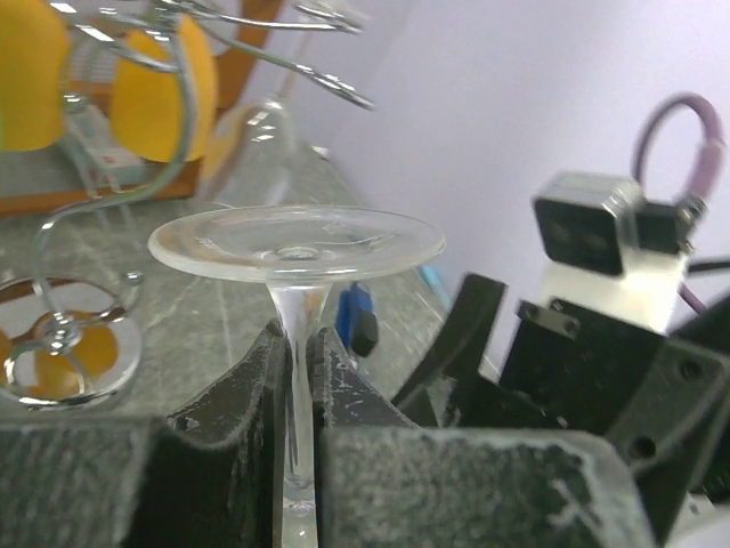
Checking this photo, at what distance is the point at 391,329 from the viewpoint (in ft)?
2.332

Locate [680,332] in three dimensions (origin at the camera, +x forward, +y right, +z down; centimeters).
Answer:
(26.5, 16.2, 3.0)

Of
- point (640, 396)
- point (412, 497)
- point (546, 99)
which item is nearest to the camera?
point (412, 497)

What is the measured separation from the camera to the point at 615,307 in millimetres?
235

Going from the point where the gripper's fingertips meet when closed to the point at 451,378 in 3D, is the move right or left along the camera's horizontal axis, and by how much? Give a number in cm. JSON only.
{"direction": "right", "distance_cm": 5.8}

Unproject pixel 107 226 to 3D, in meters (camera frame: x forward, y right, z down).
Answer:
(0.540, -0.294, -0.054)

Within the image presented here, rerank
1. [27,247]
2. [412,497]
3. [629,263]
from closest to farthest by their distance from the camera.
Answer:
[412,497] → [629,263] → [27,247]

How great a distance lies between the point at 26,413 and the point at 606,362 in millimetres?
391

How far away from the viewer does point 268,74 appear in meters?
0.804

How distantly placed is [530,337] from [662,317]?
5.6 centimetres

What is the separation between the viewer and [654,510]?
18.5 centimetres

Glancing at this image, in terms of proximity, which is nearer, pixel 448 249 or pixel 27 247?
pixel 27 247

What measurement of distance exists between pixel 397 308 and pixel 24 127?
54.6 centimetres

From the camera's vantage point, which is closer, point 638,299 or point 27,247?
point 638,299

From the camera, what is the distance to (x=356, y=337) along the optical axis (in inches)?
22.67

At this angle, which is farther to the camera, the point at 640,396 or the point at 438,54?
the point at 438,54

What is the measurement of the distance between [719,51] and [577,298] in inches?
22.26

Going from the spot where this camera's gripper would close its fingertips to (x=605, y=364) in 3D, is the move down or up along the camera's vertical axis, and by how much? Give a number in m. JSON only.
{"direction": "down", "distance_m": 0.021}

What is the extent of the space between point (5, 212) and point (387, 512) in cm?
55.9

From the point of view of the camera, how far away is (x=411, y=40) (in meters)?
0.885

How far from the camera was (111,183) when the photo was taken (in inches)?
21.46

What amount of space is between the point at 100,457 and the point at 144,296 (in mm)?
521

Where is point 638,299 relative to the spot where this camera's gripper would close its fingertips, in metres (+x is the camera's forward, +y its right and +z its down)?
(0.082, 0.140, -0.007)

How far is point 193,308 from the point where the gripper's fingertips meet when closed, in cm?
41.8

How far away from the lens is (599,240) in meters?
0.226

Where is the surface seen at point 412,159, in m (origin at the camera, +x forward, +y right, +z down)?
(0.912, 0.085, -0.210)

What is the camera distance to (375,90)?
94.8 centimetres
